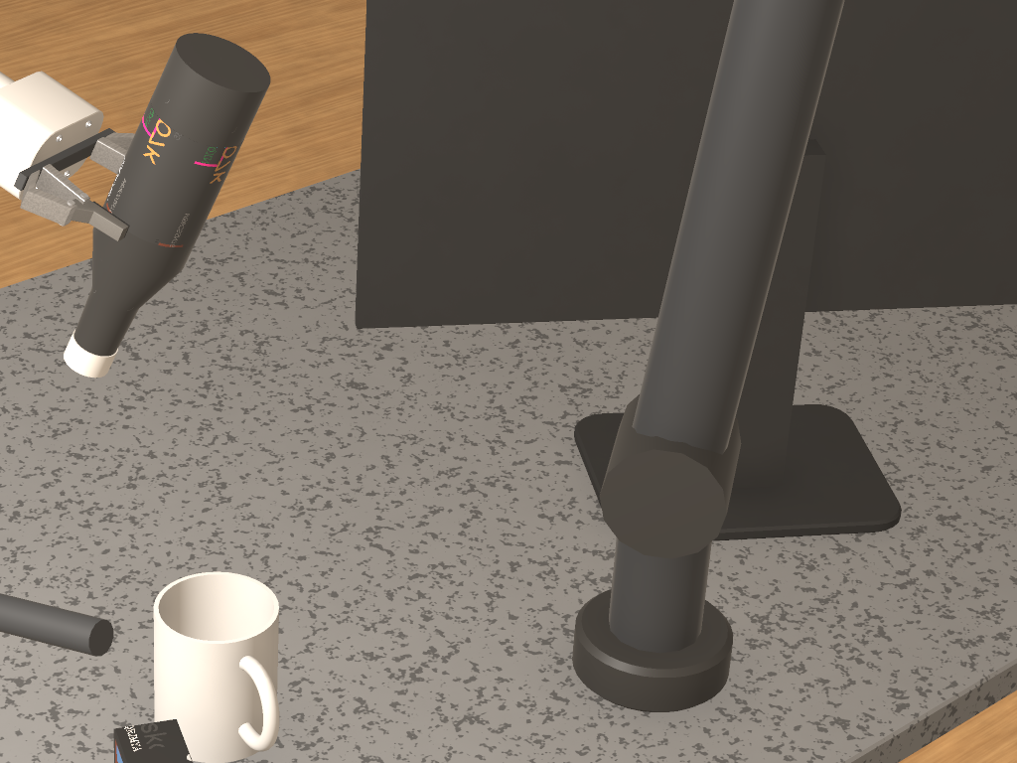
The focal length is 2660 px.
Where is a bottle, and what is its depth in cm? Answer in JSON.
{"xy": [167, 187], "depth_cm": 157.6}
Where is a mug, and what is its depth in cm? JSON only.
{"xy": [217, 675], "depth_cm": 162.6}
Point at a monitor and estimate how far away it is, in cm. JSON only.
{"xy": [594, 176], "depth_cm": 183.5}
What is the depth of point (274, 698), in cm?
161.1
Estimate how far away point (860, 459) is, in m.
2.00
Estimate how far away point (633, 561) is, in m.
1.71
